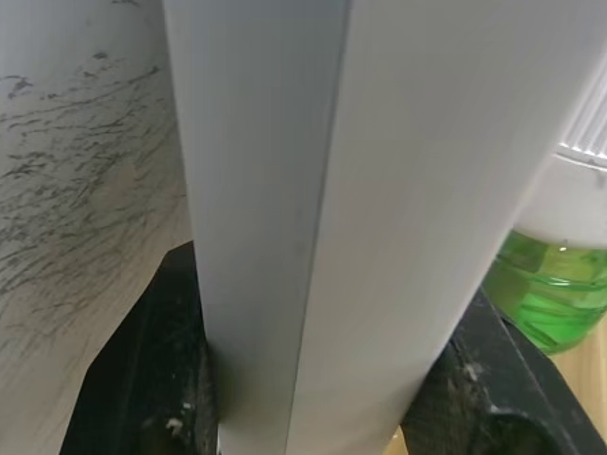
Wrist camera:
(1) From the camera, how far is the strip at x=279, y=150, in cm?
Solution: 4.7 centimetres
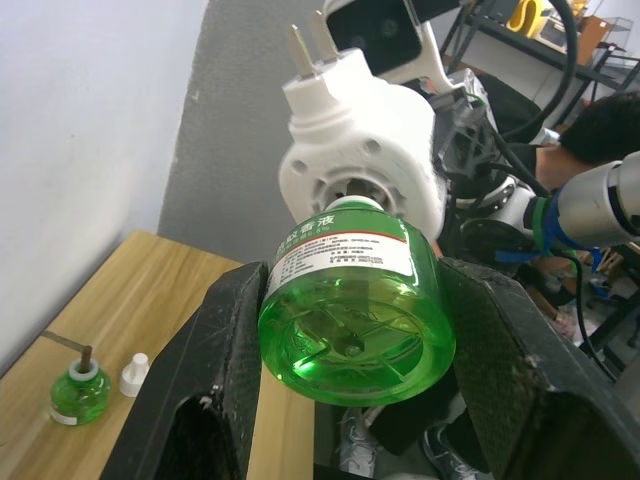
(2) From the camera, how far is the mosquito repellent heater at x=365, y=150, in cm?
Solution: 12.4 centimetres
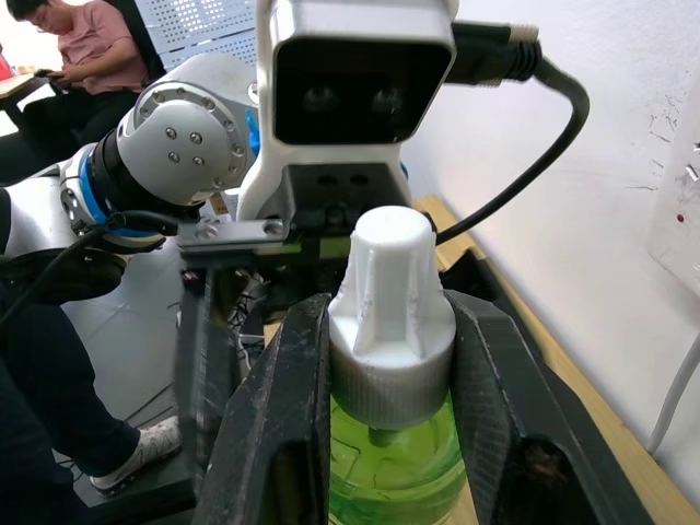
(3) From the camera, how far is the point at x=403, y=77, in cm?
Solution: 10.5 centimetres
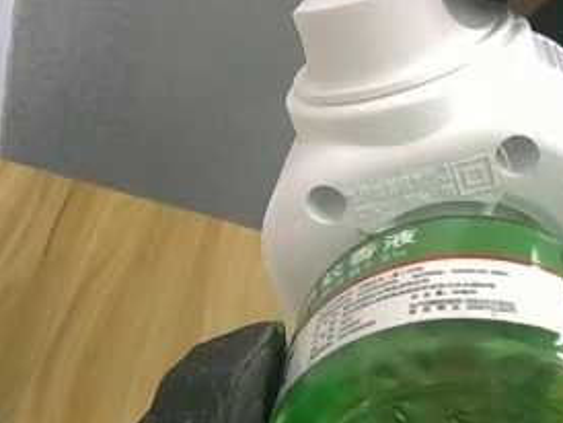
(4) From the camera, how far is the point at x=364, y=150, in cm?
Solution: 10.7 centimetres
